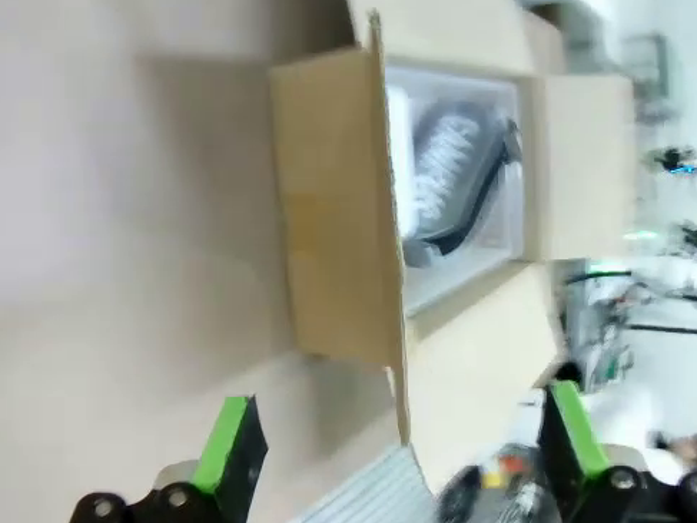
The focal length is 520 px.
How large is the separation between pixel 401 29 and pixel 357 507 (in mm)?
733

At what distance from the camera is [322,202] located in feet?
1.344

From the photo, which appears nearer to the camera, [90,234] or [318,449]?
[90,234]

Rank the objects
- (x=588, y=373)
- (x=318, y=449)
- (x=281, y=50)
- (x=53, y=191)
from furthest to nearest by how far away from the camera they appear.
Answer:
1. (x=588, y=373)
2. (x=318, y=449)
3. (x=281, y=50)
4. (x=53, y=191)

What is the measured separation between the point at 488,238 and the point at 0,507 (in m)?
0.583

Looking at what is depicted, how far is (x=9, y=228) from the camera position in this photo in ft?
0.881

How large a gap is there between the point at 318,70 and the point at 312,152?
0.065 m

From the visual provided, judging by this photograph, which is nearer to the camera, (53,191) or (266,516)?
(53,191)

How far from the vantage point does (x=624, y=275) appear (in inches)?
79.91

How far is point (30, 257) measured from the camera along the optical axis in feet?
0.923

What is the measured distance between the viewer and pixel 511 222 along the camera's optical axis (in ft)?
2.102

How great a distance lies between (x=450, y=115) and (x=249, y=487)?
1.627 ft

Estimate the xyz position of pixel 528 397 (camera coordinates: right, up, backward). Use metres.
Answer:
(0.347, -0.265, -0.943)

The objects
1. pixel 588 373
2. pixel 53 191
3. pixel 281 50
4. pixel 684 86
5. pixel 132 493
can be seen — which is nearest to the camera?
pixel 53 191

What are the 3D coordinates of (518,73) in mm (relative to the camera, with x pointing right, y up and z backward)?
(203, 223, -572)

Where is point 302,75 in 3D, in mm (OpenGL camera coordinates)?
(-37, 147, -394)

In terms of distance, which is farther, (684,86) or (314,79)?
(684,86)

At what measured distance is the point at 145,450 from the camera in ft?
1.158

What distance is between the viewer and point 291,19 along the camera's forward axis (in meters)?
0.422

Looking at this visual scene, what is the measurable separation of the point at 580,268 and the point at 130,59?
198.3 centimetres

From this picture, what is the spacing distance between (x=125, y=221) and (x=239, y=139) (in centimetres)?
11.6

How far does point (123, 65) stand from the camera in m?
0.314

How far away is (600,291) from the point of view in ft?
6.629
